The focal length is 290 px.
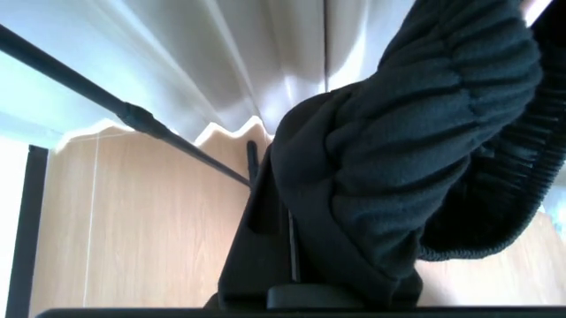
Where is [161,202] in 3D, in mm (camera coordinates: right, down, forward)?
(-520, 187, 1258)

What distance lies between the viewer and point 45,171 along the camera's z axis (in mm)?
1399

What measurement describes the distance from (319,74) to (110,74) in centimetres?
56.7

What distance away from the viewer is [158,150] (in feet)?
4.32

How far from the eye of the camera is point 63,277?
1266 millimetres

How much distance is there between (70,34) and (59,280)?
1171 mm

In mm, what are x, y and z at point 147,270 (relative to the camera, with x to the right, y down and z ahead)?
(-560, 467, 1208)

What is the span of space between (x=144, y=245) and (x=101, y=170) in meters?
0.43

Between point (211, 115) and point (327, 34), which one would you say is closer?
point (327, 34)

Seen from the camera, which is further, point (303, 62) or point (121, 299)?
point (121, 299)

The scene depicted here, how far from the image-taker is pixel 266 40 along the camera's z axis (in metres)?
0.69

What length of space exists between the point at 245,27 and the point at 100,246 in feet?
3.85

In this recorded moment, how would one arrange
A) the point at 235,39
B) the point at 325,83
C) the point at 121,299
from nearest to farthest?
the point at 235,39 < the point at 325,83 < the point at 121,299

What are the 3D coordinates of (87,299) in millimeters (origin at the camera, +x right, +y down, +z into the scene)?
(-825, 601, 1227)

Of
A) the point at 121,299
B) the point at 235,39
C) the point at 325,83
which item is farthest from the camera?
the point at 121,299

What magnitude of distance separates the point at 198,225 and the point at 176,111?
0.48 metres

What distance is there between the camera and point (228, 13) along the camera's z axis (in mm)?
583

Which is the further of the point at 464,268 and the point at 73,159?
the point at 73,159

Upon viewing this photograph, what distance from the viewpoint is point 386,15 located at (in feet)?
2.01

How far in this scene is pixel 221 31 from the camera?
637 millimetres

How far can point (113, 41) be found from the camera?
2.073 ft

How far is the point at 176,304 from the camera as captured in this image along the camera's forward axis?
1.15 meters

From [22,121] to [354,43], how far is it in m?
1.19
